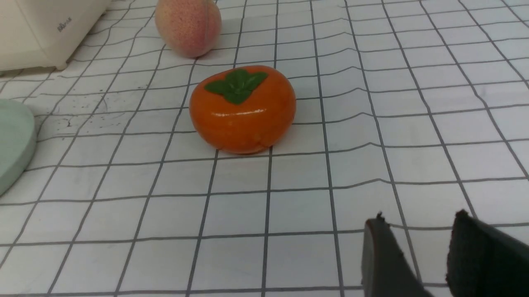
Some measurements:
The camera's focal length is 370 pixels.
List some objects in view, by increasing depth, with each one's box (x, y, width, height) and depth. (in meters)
orange persimmon: [189, 65, 107, 89], 0.281 m
light green plate: [0, 99, 36, 97], 0.371 m
pink peach: [155, 0, 67, 58], 0.412 m
white plastic appliance: [0, 0, 112, 72], 0.417 m

